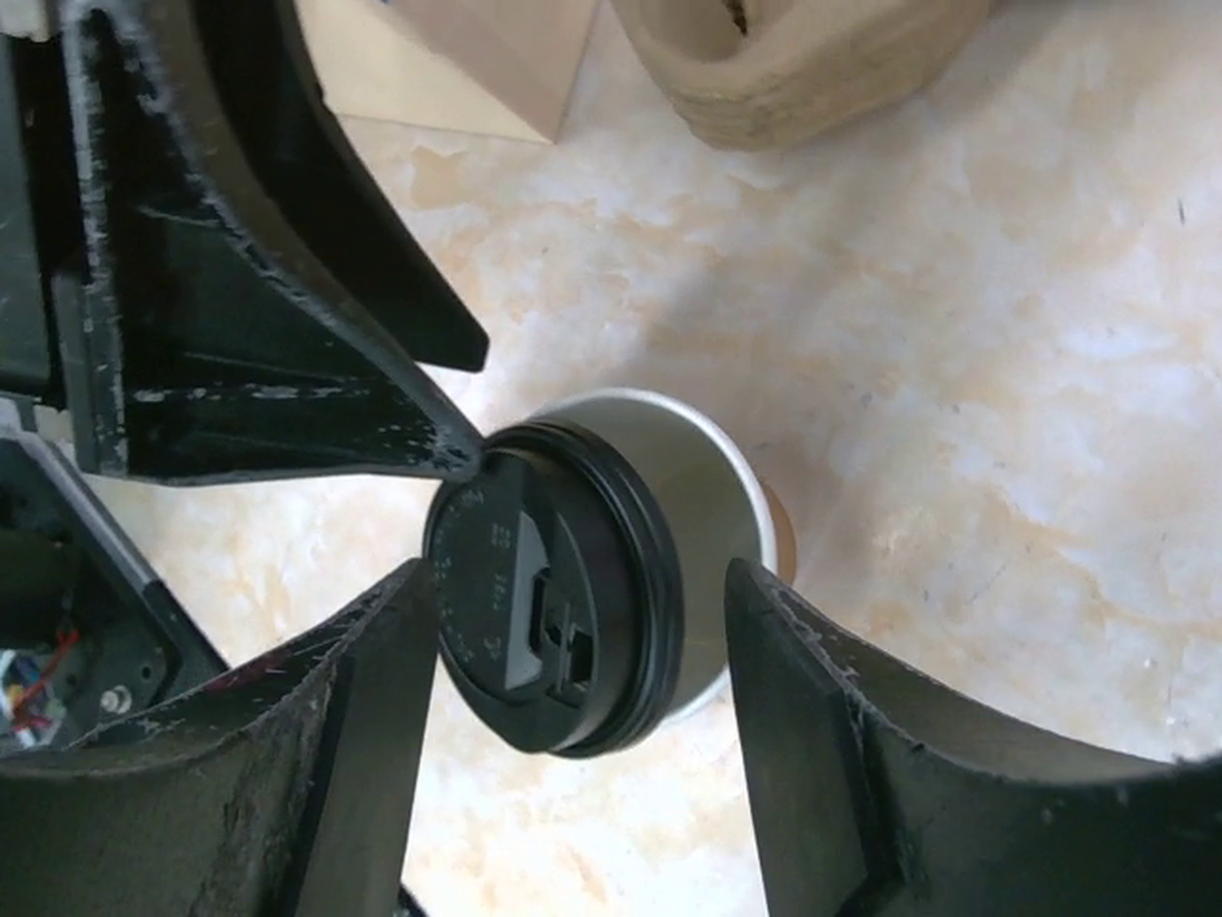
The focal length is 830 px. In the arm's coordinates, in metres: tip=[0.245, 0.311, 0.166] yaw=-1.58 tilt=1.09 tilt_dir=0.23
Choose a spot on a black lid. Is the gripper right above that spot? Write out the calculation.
Black lid: at (550, 554)
Where the gripper would land: (666, 584)
Error right in the image ≈ -0.028 m
Error up in the image ≈ 0.007 m
Image right, in the arm's axes = (cos(yaw), sin(yaw)) = (cos(-1.58), sin(-1.58)) = (-0.009, -1.000)
Image up, in the arm's axes = (-sin(yaw), cos(yaw)) = (1.000, -0.009)
Move = error right × image right + error up × image up = -0.028 × (-0.009, -1.000) + 0.007 × (1.000, -0.009) = (0.007, 0.028) m
Goal = tip + move = (0.245, 0.311) + (0.007, 0.028) = (0.252, 0.339) m
Length of the move = √(0.007² + 0.028²) = 0.029 m
Lined up (within 0.02 m)? 0.029 ≥ 0.02, so no
